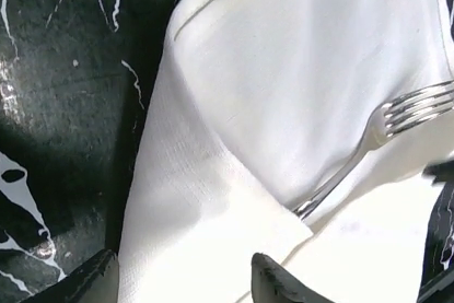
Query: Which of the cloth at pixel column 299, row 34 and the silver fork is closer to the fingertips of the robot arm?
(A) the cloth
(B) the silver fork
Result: A
